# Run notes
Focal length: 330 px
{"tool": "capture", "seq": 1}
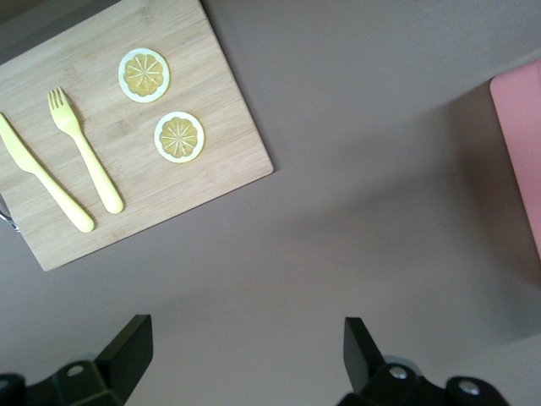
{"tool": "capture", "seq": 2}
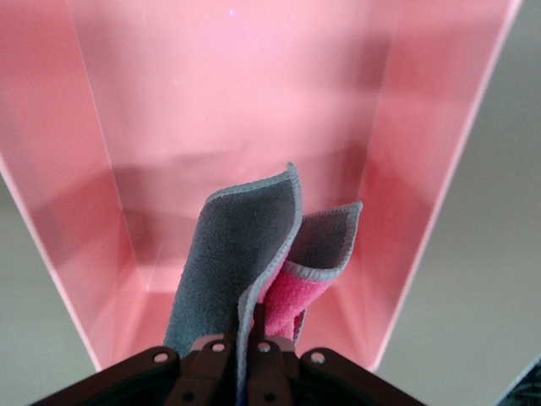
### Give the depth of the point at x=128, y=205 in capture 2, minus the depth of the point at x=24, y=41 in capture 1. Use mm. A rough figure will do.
-88

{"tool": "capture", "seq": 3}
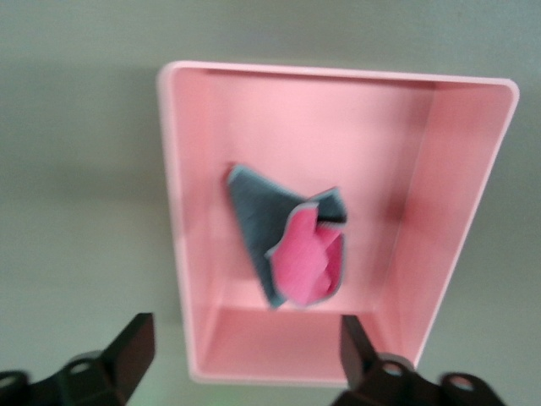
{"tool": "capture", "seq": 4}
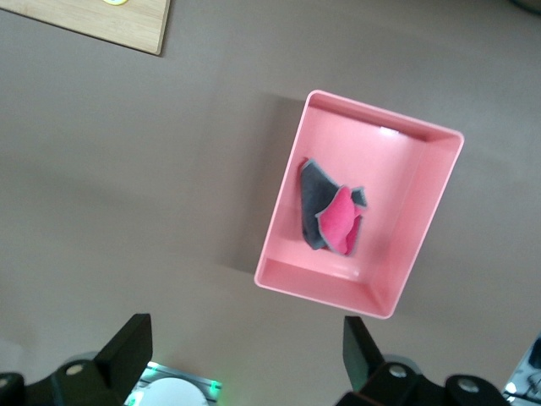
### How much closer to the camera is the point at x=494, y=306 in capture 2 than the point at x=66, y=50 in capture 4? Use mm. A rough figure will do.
130

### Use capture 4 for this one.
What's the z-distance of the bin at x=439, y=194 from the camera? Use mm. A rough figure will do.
499

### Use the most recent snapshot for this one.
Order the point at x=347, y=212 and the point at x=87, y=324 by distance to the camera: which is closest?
point at x=347, y=212

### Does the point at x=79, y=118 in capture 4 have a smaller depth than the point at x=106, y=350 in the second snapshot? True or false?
false

